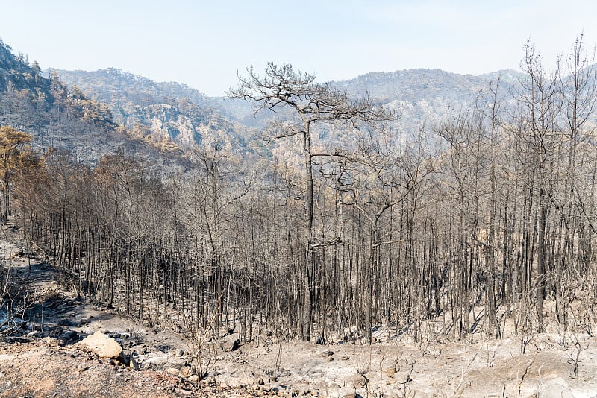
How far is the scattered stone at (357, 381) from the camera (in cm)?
623.8
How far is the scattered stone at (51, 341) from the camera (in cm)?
644.7
